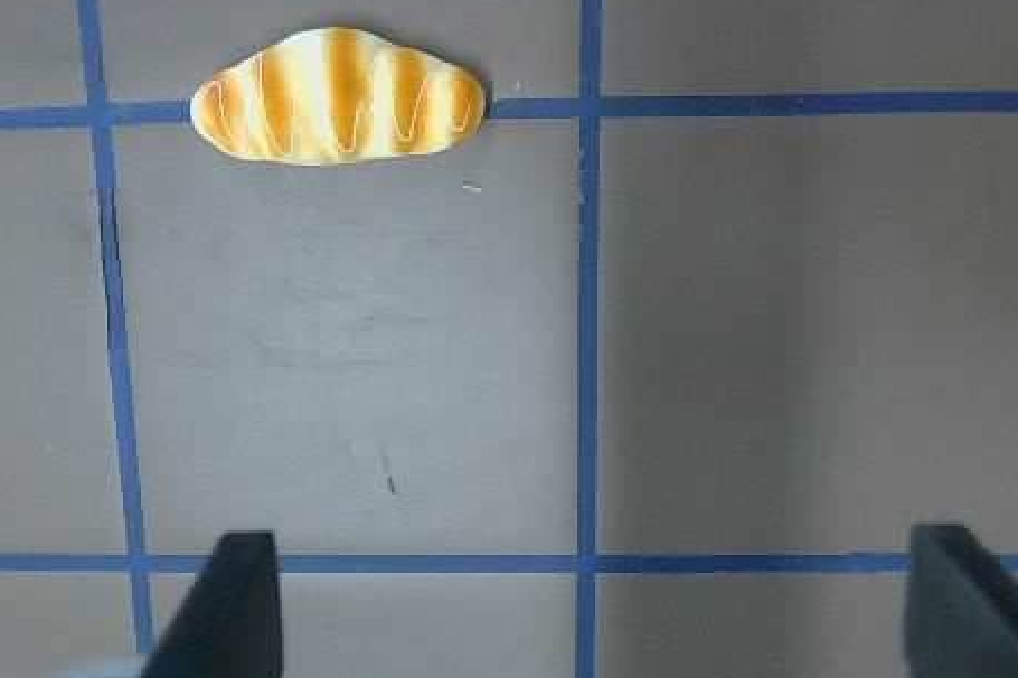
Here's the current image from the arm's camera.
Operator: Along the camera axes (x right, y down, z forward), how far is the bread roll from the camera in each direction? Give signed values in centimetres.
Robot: (-8.1, -8.9, 47.3)
